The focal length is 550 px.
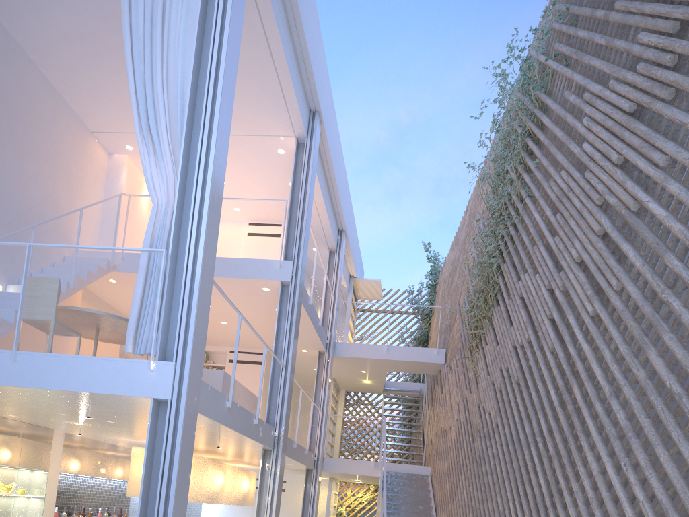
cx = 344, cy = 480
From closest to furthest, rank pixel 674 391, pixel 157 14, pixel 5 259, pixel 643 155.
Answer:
pixel 674 391, pixel 643 155, pixel 157 14, pixel 5 259

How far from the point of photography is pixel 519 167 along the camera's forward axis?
3.57m

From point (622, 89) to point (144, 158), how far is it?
2.08 metres

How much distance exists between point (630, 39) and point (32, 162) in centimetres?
385

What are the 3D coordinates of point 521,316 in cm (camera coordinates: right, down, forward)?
(102, -95, 319)

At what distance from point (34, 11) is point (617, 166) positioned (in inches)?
146

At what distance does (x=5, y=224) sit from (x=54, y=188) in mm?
660

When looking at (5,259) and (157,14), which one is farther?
(5,259)

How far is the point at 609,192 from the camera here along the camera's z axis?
2143mm

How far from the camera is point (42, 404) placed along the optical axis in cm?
304

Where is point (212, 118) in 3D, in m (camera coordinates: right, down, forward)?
(-0.60, -1.64, 2.51)

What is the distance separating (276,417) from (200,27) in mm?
2365

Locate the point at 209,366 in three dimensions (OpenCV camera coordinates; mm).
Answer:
(-1578, -1340, 6474)

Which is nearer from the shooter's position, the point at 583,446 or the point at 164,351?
the point at 583,446

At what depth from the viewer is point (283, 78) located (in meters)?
3.81

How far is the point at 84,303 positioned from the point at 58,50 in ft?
5.98

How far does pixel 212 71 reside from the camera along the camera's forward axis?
250cm

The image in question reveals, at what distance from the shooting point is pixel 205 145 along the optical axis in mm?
2481

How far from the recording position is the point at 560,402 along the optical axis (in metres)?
2.47

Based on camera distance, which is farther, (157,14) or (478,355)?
(478,355)

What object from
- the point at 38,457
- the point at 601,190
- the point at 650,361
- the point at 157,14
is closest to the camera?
the point at 650,361

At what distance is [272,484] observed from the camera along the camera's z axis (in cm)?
425

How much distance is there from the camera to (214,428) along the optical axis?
10.9 feet
